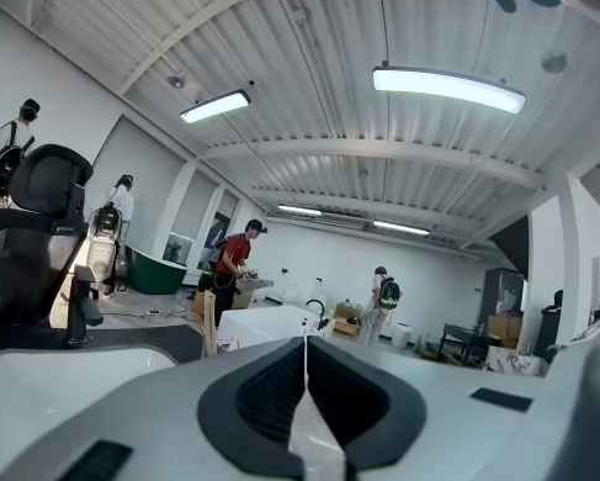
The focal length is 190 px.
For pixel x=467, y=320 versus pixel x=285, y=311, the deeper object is pixel x=467, y=320.
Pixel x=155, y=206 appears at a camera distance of 307 centimetres.
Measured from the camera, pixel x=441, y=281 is 399 centimetres away.
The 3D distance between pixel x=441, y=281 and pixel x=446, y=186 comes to 279 centimetres.
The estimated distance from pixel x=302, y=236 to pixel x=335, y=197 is 175 centimetres.
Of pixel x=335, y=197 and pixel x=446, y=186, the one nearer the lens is pixel x=446, y=186.
